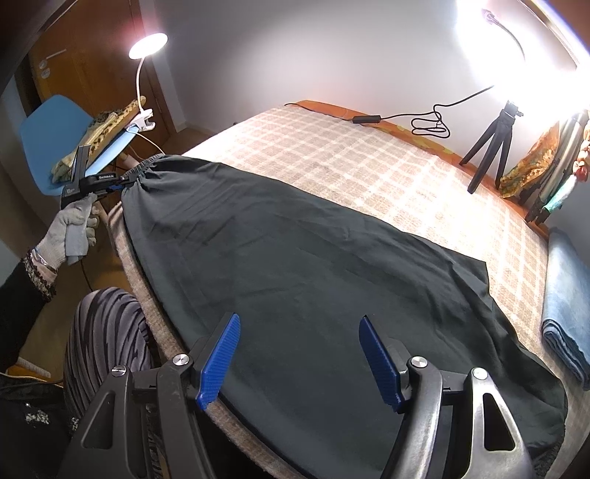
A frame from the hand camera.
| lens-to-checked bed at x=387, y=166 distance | 34.0 centimeters |
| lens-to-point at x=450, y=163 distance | 35.4 centimeters |
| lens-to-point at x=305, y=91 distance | 55.8 centimeters |
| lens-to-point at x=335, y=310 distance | 21.2 centimeters |
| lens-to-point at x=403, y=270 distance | 22.3 centimeters |
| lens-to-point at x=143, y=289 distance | 24.3 centimeters |
